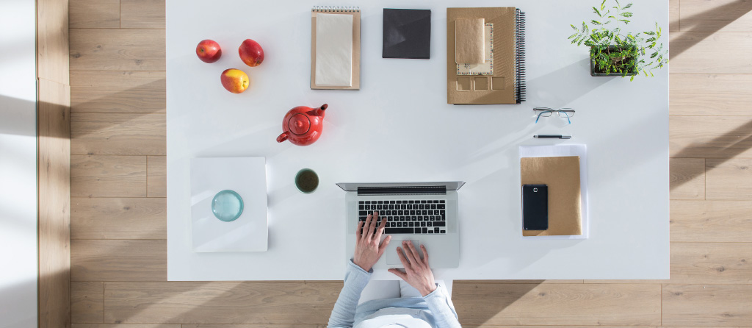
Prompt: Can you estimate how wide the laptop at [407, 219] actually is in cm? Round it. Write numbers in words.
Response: thirty-four centimetres

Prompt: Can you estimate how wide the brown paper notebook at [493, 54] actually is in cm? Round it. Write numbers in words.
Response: twenty-three centimetres

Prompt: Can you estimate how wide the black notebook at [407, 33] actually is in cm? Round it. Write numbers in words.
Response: fourteen centimetres

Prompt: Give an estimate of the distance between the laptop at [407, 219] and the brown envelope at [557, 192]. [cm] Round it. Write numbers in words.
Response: forty-four centimetres

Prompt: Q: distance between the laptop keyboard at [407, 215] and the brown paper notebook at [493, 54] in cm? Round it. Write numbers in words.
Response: fifty-three centimetres

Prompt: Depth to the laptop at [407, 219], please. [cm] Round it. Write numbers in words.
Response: one hundred thirty-two centimetres

